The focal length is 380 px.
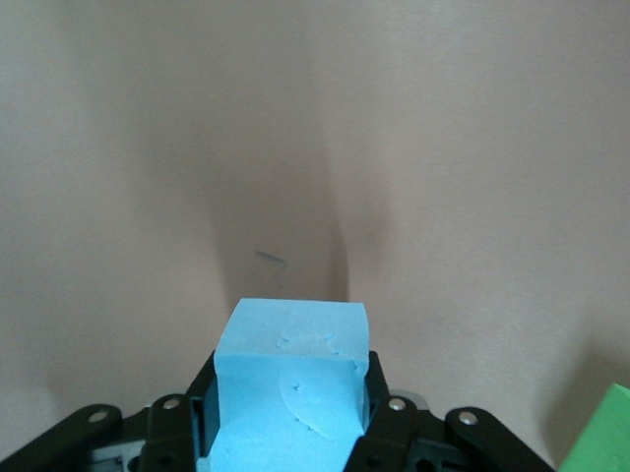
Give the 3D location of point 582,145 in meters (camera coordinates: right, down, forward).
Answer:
(0.131, -0.047, 0.188)

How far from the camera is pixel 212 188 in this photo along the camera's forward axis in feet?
0.73

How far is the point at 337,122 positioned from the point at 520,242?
4.56 inches

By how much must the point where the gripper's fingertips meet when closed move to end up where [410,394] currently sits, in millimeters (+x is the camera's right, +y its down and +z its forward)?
(63, 26, 52)

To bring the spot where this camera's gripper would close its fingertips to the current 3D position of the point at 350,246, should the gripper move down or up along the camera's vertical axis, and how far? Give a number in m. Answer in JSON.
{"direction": "up", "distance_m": 0.059}

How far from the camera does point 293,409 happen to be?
0.14 metres

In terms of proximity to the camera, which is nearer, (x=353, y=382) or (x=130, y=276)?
(x=353, y=382)

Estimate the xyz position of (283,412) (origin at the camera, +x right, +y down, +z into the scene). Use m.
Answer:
(-0.012, 0.062, 0.136)

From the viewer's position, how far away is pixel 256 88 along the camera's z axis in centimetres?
21.0

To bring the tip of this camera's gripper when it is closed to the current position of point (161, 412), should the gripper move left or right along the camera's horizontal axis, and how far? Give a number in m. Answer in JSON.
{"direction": "left", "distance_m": 0.035}

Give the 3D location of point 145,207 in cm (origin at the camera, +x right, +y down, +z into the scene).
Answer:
(-10.5, -2.0, 23.1)

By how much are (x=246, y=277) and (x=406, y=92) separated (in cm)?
13.6

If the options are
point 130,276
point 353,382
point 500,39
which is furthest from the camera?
point 130,276

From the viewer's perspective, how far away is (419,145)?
0.20 metres

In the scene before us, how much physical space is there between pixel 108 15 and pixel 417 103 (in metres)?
0.18

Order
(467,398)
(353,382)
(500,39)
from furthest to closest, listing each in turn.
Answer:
1. (467,398)
2. (500,39)
3. (353,382)

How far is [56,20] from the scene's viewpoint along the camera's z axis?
0.733 feet

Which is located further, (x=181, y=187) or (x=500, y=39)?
(x=181, y=187)

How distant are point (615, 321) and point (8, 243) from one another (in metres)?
0.37

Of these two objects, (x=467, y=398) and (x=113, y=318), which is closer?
(x=467, y=398)

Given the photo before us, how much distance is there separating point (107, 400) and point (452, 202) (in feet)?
0.84

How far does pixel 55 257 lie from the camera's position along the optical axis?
0.809 feet

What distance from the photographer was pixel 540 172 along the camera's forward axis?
0.19 metres

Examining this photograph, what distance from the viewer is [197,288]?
233 millimetres

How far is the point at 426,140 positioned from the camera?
0.20 metres

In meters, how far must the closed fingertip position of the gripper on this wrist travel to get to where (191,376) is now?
0.11
